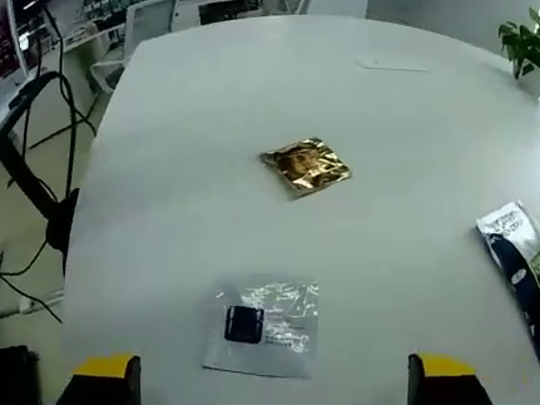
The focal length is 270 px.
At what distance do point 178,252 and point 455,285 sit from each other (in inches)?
8.24

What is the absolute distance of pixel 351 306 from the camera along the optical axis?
0.153m

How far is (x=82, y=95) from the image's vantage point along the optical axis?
186.7 cm

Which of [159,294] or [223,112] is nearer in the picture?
[159,294]

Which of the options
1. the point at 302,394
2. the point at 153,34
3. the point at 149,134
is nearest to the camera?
the point at 302,394

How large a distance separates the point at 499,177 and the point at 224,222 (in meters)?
0.320

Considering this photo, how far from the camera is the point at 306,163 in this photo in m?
0.236

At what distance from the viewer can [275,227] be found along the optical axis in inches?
7.68

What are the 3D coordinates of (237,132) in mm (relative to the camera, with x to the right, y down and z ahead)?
(-35, -76, 277)

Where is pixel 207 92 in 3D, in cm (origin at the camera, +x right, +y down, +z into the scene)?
(-8.9, -16.1, 35.3)

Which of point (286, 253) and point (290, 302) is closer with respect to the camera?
point (290, 302)

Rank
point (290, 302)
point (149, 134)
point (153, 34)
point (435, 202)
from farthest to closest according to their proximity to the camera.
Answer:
point (153, 34)
point (149, 134)
point (435, 202)
point (290, 302)

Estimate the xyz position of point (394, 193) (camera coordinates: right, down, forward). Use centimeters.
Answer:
(10.8, -1.0, 21.4)

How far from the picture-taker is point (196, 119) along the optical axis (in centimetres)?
30.2

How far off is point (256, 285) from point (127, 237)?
0.379 feet

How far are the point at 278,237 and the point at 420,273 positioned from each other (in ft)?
0.355

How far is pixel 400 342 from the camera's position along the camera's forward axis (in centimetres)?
13.4

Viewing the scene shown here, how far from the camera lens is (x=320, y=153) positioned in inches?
9.66

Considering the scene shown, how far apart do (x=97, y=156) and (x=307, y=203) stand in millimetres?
260

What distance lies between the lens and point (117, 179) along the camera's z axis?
24.2 centimetres

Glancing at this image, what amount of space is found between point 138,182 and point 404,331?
25.6 centimetres

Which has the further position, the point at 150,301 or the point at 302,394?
the point at 150,301

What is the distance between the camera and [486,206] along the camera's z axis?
0.669 ft
